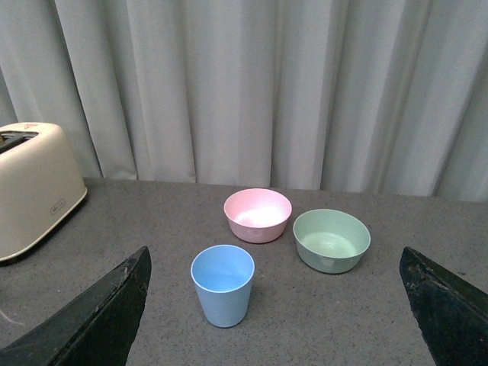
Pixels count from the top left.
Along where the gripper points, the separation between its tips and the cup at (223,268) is 22.3 centimeters.
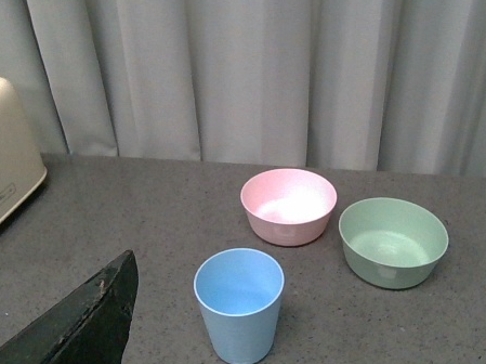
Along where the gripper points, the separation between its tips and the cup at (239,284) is 22.3 centimeters.
